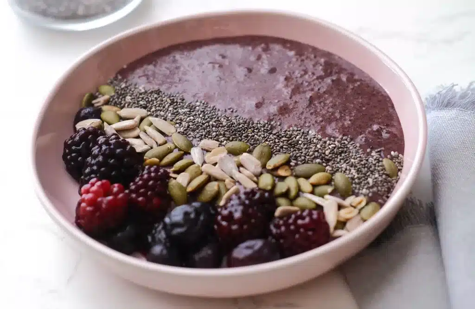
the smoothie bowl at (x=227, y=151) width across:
15.6 cm.
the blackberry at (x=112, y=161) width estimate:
2.3 cm.
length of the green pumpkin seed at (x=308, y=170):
1.2 cm.
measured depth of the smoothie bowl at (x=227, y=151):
30.4 cm.
